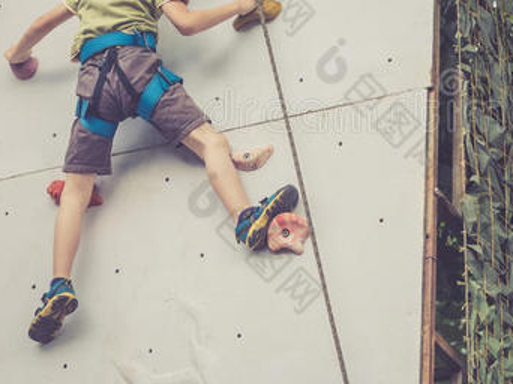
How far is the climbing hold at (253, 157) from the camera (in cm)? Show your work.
Edges: (232, 160), (274, 151)
Real span ≈ 17.4 cm
Apparent span = √((274 - 232)² + (160 - 151)²) = 43 px
Focal length ≈ 1250 px
Depth = focal length × real span / apparent span = 1250 × 17.4 / 43 = 505.8 cm
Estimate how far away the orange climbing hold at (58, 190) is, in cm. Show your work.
Edges: (46, 191), (102, 196)
Real span ≈ 24.4 cm
Apparent span = √((102 - 46)² + (196 - 191)²) = 56 px
Depth = focal length × real span / apparent span = 1250 × 24.4 / 56 = 544.6 cm
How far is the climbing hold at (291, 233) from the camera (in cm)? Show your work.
Edges: (267, 232), (310, 232)
Real span ≈ 16.3 cm
Apparent span = 310 - 267 = 43 px
Depth = focal length × real span / apparent span = 1250 × 16.3 / 43 = 473.8 cm
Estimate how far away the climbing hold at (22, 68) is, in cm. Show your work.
Edges: (12, 73), (38, 62)
Real span ≈ 13.4 cm
Apparent span = √((38 - 12)² + (73 - 62)²) = 28 px
Depth = focal length × real span / apparent span = 1250 × 13.4 / 28 = 598.2 cm
